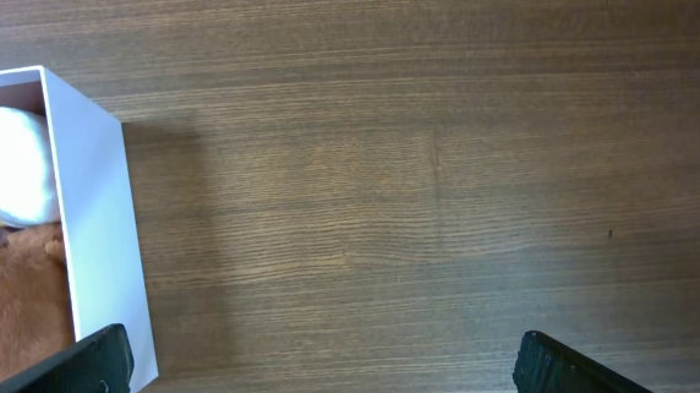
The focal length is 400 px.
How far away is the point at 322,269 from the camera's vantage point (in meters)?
0.29

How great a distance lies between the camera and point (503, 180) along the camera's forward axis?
31.7 centimetres

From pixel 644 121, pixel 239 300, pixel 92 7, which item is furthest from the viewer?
pixel 644 121

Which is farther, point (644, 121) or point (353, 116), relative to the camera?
point (644, 121)

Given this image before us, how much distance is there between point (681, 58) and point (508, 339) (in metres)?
0.28

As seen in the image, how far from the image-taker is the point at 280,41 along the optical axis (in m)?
0.32

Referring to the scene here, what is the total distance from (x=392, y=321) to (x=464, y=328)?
5.4cm

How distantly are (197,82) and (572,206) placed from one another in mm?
310

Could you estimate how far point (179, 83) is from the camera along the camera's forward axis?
30.2cm

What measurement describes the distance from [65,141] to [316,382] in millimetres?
221

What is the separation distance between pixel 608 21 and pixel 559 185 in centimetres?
15.4

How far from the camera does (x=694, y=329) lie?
315 millimetres

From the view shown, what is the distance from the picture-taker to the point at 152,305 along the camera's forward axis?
0.28 m

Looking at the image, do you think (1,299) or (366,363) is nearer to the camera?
(1,299)

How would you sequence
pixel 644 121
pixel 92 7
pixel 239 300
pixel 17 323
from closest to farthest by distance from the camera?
pixel 17 323 < pixel 239 300 < pixel 92 7 < pixel 644 121

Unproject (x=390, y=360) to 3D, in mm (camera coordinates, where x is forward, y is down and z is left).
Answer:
(288, 119, -29)

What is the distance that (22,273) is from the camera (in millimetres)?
207

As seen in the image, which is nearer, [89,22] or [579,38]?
[89,22]

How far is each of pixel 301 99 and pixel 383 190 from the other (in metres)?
0.10

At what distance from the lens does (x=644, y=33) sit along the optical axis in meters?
0.35

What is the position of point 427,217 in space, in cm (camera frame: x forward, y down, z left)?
(30.6, 1.6, -5.9)

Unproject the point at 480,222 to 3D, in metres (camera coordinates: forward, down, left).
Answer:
(0.310, 0.020, -0.100)

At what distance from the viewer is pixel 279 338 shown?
0.925 ft
